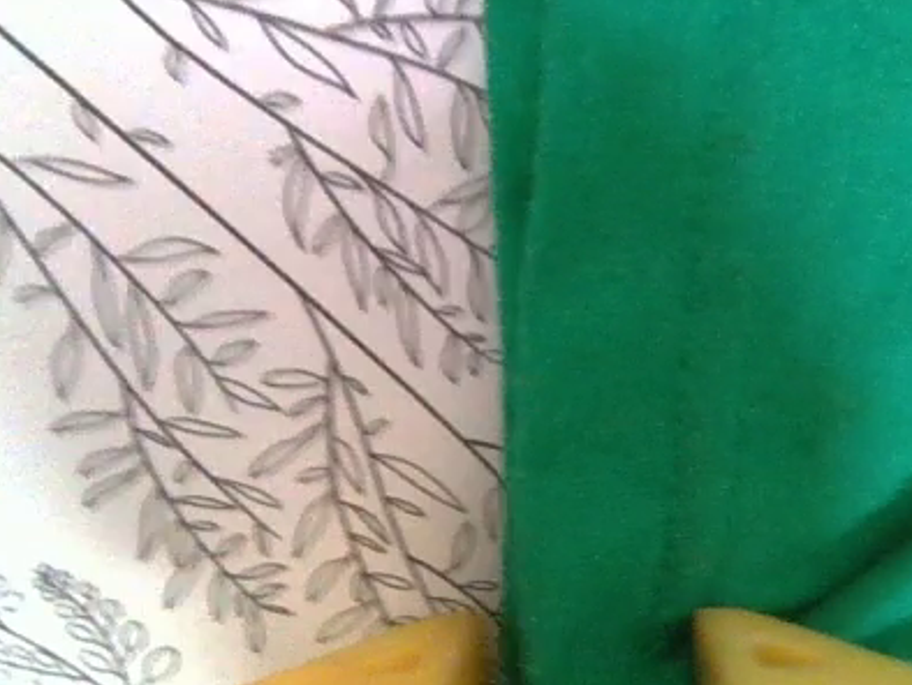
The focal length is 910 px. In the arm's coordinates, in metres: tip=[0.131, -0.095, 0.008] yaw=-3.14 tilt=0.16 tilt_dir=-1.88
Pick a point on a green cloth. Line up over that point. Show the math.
Green cloth: pixel (899, 70)
Going straight down, the gripper lands at: (587, 650)
Offset right in the image ≈ 0.027 m
Offset up in the image ≈ 0.058 m
Image right, in the arm's axes = (cos(yaw), sin(yaw)) = (cos(-3.14), sin(-3.14)) = (-1.000, -0.002)
Image up, in the arm's axes = (-sin(yaw), cos(yaw)) = (0.002, -1.000)
Move = offset right × image right + offset up × image up = 0.027 × (-1.000, -0.002) + 0.058 × (0.002, -1.000) = (-0.027, -0.058) m
New position = tip + move = (0.131, -0.095) + (-0.027, -0.058) = (0.104, -0.153) m
Distance to move = √((-0.027)² + (-0.058)²) = 0.064 m
Lined up before moving (within 0.02 m)? 0.064 ≥ 0.02, so no
